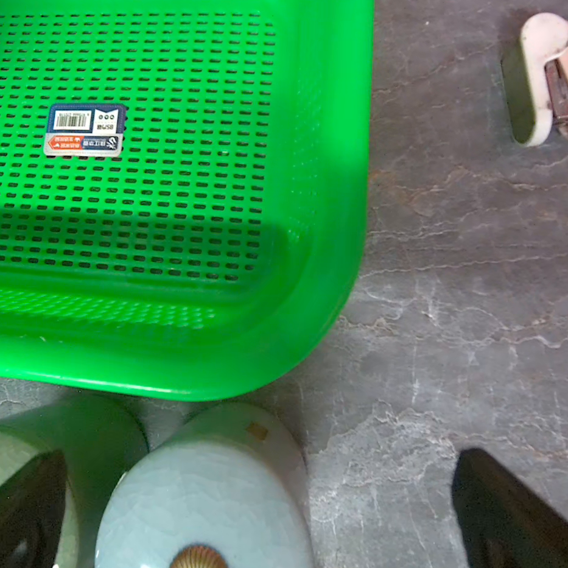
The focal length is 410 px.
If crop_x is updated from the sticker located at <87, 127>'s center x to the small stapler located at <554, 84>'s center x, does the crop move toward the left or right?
right
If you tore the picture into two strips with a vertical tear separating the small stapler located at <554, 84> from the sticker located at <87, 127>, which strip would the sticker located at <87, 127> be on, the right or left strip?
left
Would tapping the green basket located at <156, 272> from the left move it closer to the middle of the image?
yes
